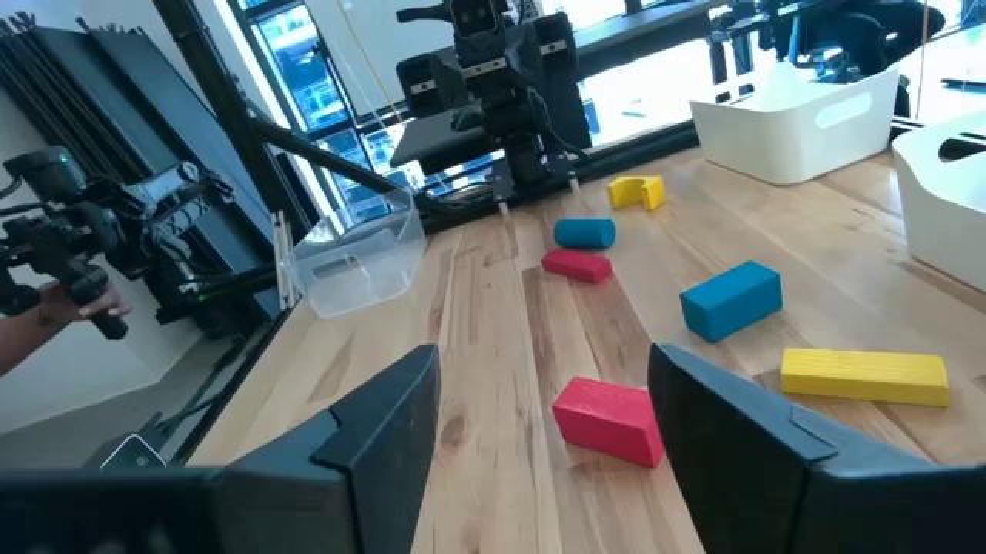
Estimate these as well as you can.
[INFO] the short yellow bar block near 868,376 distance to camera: 0.259 metres
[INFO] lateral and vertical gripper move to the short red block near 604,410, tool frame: right: 0.046 metres; down: 0.113 metres
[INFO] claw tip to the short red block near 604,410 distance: 0.187 metres
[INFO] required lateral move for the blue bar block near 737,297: right
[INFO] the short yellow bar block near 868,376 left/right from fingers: right: 0.180 metres
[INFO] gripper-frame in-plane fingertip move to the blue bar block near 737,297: right: 0.146 metres; down: 0.074 metres
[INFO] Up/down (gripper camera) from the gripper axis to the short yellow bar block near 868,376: down
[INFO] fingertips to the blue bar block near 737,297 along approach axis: 0.213 metres
